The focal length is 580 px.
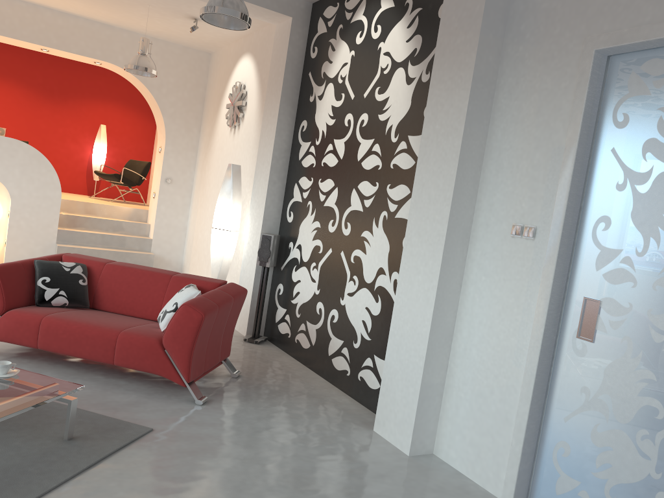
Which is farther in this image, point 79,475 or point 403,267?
point 403,267

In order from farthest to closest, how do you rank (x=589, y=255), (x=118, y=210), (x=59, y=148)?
(x=59, y=148) → (x=118, y=210) → (x=589, y=255)

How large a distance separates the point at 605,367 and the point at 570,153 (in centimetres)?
111

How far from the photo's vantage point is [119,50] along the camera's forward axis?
8.08 m

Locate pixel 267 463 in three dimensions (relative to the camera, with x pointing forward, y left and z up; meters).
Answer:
(3.21, 0.36, -1.20)

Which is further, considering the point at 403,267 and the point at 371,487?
the point at 403,267

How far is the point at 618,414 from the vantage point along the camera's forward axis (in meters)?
2.77

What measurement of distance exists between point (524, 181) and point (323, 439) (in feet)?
6.59

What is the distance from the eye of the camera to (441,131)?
3.65m

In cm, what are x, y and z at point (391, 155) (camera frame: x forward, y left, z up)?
(444, -46, 72)

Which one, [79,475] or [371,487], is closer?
[79,475]

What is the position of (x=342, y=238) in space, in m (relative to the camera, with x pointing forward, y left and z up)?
(4.94, -0.09, 0.09)

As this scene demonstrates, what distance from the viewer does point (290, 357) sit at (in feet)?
18.0

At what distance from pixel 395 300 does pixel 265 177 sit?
8.56ft

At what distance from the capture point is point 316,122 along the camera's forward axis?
556cm

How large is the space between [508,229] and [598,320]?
0.73m

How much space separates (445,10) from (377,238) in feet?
5.57

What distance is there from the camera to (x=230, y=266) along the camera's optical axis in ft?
23.5

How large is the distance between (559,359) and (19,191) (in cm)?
724

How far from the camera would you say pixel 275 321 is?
19.4 ft

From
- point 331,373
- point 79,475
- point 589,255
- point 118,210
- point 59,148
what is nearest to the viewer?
point 79,475

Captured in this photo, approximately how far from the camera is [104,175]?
32.5 feet

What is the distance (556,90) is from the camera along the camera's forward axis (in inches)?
124
